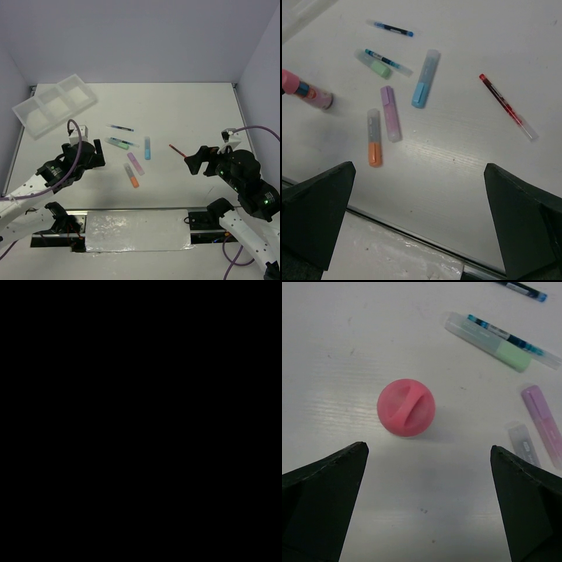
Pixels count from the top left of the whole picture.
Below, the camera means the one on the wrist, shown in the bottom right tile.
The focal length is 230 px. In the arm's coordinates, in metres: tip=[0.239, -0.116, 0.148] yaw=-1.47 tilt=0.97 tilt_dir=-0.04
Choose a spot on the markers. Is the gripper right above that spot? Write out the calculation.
Markers: pixel (546, 426)
Going straight down, the gripper lands at: (411, 445)
Offset right in the picture ≈ 0.181 m
Offset up in the picture ≈ 0.026 m
Picture right, in the arm's axes = (cos(yaw), sin(yaw)) = (cos(-1.47), sin(-1.47)) = (0.101, -0.995)
Picture up, in the arm's axes = (-sin(yaw), cos(yaw)) = (0.995, 0.101)
Move = offset right × picture right + offset up × picture up = 0.181 × (0.101, -0.995) + 0.026 × (0.995, 0.101) = (0.044, -0.177) m
Target = tip + move = (0.239, -0.116) + (0.044, -0.177) = (0.283, -0.293) m
Distance to move = √(0.044² + (-0.177)²) = 0.182 m
Lined up (within 0.02 m)? 0.182 ≥ 0.02, so no
